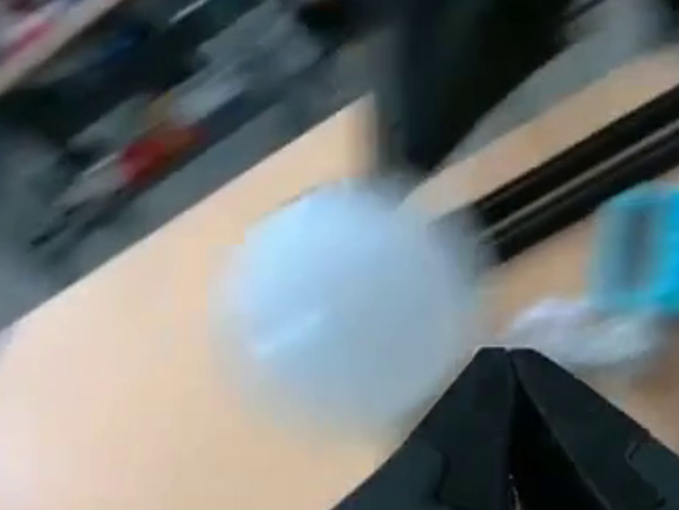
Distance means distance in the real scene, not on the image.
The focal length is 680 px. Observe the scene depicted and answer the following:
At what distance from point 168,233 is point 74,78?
6.885 ft

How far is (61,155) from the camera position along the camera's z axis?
121.27 inches

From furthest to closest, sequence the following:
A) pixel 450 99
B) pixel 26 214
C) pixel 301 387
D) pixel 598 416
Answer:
pixel 26 214
pixel 450 99
pixel 301 387
pixel 598 416

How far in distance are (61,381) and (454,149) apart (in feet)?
2.67

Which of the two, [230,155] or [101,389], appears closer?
[101,389]

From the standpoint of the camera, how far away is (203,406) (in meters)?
0.67

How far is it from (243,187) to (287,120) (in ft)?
4.60

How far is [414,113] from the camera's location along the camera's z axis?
19.4cm

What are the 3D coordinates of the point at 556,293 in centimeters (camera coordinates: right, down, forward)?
(16.2, 2.9, 48.7)

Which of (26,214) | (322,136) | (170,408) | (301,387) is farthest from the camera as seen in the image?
(26,214)

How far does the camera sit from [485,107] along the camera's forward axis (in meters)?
0.21

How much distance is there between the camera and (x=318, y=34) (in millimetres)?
275

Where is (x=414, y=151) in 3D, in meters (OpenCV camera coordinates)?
(0.022, -0.030, 0.195)

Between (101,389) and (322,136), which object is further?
(322,136)

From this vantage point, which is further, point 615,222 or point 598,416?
point 615,222

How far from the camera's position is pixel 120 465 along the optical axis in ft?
2.26

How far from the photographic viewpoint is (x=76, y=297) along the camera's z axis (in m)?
1.08

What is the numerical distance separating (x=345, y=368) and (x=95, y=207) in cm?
281.1

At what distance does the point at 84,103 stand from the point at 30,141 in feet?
1.00

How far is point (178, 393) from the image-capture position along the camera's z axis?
712 mm

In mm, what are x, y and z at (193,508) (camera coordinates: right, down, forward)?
(-117, 208, 577)

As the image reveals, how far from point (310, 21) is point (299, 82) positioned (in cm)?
222.1

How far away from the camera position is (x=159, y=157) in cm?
262.7
